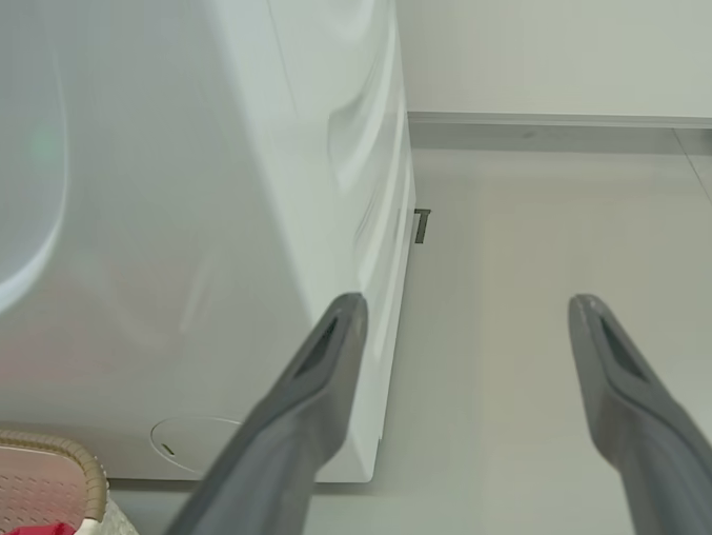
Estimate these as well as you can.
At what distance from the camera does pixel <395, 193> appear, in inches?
Pixel <395, 193> sits about 22.0 in away.
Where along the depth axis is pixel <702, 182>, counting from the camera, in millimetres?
That's 716 mm.
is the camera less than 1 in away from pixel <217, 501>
no
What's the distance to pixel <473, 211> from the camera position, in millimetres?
Its depth is about 738 mm.
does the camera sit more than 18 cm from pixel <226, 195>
yes
